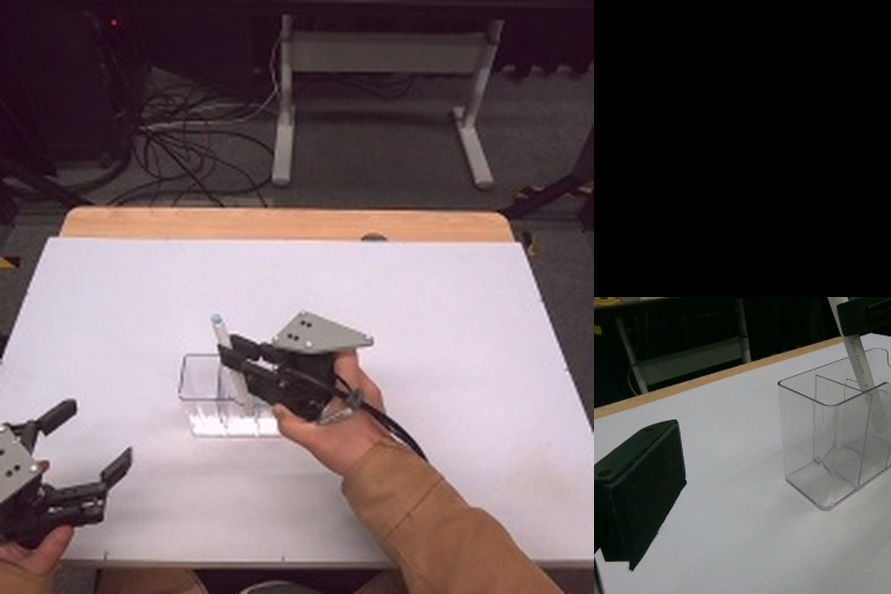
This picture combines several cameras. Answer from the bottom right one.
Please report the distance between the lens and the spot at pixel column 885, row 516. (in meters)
about 0.212 m
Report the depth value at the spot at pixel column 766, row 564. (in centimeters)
about 19.8 cm
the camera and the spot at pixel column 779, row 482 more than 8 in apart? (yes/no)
yes
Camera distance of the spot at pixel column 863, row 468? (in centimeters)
about 22.8 cm
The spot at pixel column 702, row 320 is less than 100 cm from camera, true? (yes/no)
no
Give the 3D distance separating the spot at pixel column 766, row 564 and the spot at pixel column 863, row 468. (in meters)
about 0.116 m
